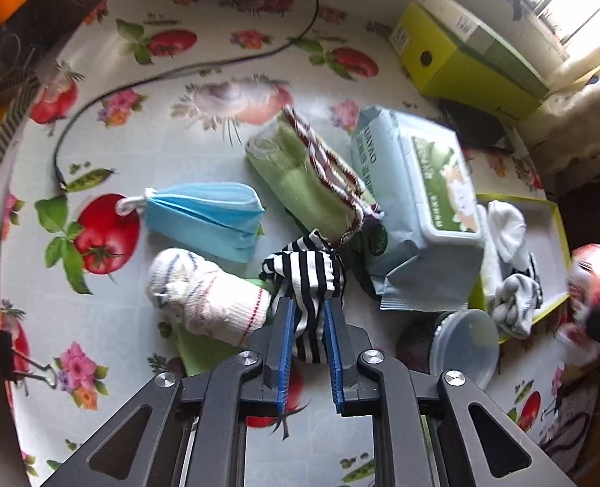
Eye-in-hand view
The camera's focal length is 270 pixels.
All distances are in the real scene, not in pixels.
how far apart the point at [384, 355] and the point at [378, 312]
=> Roughly 13.8 centimetres
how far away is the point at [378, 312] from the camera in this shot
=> Roughly 20.9 centimetres
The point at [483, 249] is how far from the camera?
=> Roughly 18.1 centimetres
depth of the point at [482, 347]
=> Roughly 15.9 centimetres
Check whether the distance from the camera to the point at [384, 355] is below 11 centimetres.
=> Yes
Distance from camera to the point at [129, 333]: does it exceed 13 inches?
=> No
